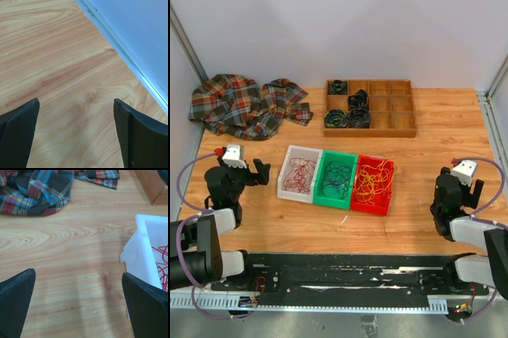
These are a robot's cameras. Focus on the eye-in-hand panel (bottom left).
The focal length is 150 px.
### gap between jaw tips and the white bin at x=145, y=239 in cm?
about 10.0 cm

